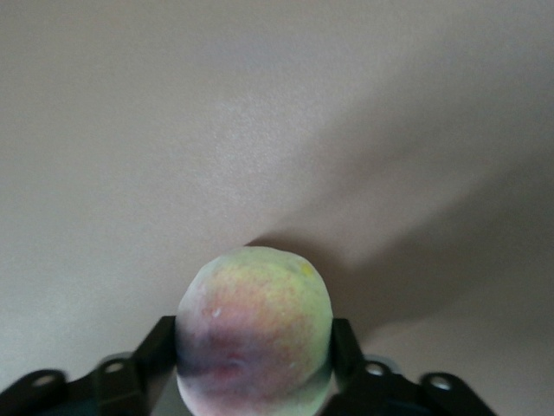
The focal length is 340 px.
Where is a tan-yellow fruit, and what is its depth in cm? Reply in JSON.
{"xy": [253, 322], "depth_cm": 13.0}
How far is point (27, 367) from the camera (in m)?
0.239
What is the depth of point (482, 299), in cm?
15.8
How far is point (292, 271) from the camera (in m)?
0.144
